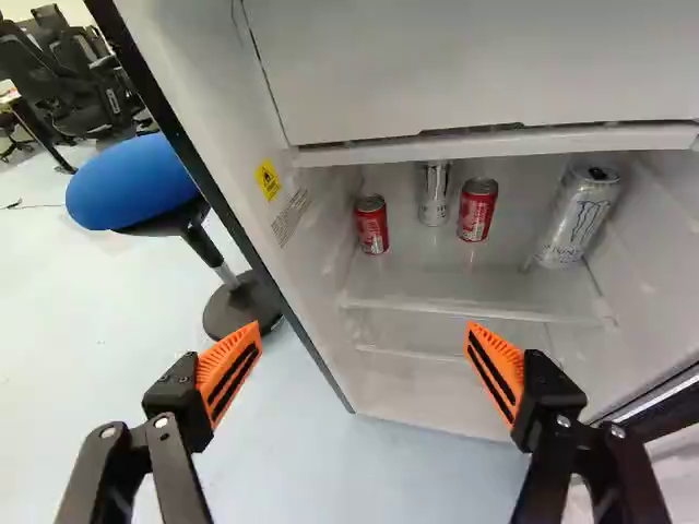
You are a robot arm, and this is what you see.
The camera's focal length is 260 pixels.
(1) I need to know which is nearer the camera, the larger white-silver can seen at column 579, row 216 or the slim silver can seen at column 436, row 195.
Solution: larger white-silver can
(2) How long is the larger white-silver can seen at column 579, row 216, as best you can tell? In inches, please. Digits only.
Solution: 5.8
